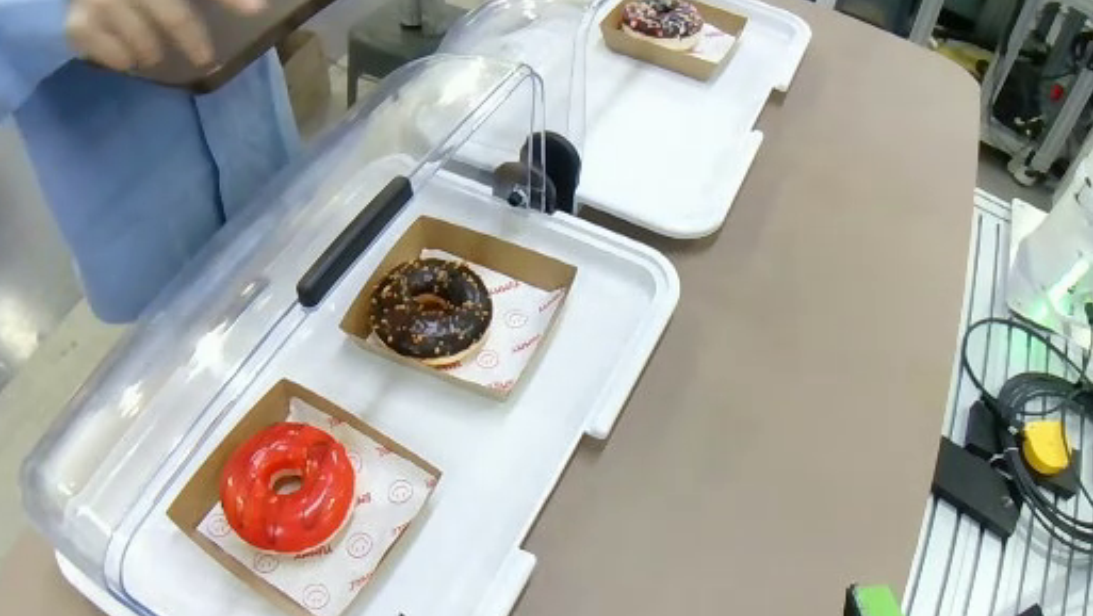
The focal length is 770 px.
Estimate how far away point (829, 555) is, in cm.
52.1
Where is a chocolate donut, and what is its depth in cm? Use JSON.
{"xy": [429, 308], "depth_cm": 57.3}
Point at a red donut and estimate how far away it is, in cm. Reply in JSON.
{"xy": [282, 521], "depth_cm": 46.5}
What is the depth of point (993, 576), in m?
0.671
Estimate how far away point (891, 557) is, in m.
0.523
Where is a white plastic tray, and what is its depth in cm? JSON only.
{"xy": [459, 574], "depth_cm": 48.8}
